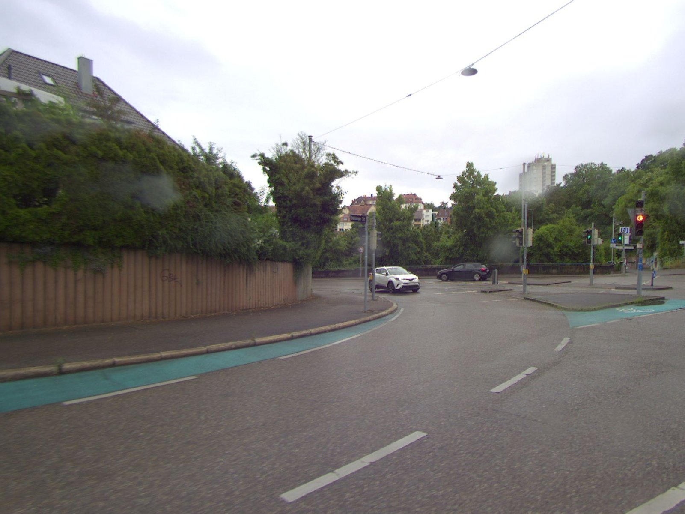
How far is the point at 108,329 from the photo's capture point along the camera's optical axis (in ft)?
29.8

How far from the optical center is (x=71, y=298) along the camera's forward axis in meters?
9.06

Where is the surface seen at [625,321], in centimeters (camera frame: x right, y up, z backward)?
(694, -151, -986)

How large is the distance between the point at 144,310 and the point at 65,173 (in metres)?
3.40

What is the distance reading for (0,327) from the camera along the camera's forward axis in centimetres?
816

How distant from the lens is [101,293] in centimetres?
954

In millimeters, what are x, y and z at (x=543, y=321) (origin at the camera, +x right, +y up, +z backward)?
(5058, -1552, -10270)

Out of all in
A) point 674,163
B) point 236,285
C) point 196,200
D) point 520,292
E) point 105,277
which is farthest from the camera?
point 674,163

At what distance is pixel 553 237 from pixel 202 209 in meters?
32.1

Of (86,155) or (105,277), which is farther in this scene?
(105,277)

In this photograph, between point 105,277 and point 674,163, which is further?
point 674,163

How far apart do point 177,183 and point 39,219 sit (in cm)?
299

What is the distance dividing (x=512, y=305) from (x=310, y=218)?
838cm

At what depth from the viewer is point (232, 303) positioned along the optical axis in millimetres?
13069

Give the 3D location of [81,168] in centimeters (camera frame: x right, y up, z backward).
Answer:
(-508, 166, -867)

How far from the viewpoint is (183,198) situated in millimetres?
10600

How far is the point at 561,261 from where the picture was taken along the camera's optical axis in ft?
113

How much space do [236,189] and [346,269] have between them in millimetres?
33141

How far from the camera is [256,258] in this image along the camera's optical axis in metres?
14.2

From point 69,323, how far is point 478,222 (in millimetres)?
34334

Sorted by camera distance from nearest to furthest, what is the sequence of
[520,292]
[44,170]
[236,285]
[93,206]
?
[44,170] → [93,206] → [236,285] → [520,292]

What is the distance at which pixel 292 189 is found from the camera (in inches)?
638

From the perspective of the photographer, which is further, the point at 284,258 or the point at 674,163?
the point at 674,163
